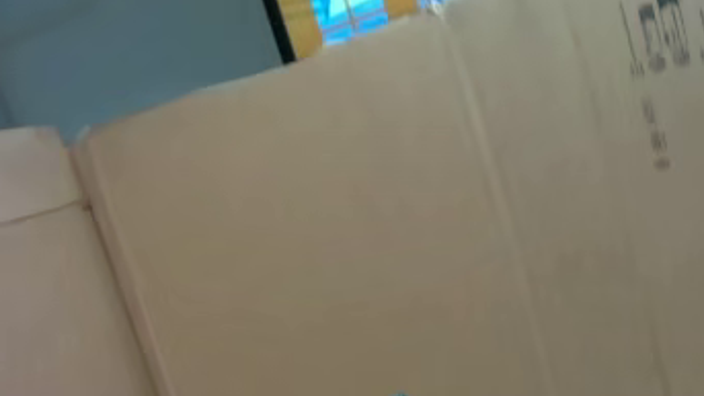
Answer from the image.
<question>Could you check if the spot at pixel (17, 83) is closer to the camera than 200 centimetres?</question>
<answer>Nope</answer>
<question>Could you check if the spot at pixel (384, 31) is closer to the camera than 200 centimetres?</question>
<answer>Yep</answer>
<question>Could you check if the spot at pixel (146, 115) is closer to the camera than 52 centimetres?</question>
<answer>Nope</answer>
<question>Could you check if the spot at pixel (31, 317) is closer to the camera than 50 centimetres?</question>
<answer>Nope</answer>
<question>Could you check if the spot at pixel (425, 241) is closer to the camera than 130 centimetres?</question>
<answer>Yep</answer>
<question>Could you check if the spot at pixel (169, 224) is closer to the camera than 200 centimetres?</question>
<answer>Yep</answer>
